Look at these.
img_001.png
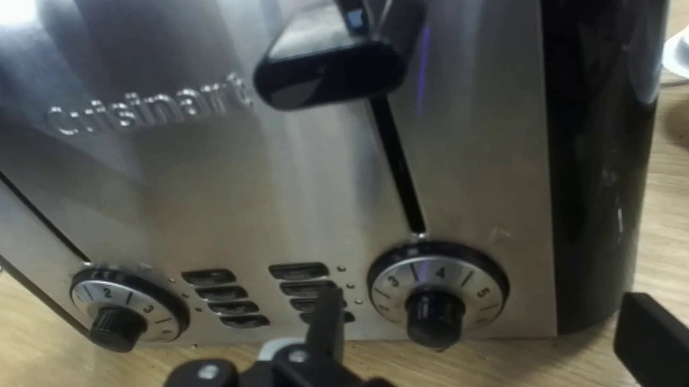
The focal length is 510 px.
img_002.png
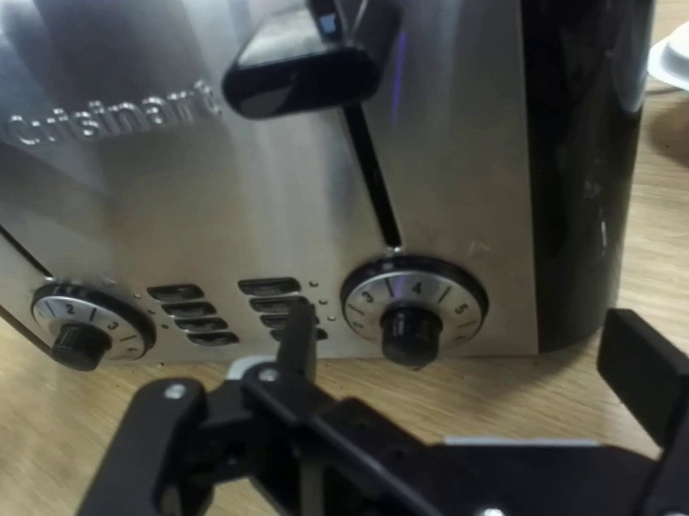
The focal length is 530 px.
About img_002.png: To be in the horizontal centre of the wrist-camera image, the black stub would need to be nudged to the right.
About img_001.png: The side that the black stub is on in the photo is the left.
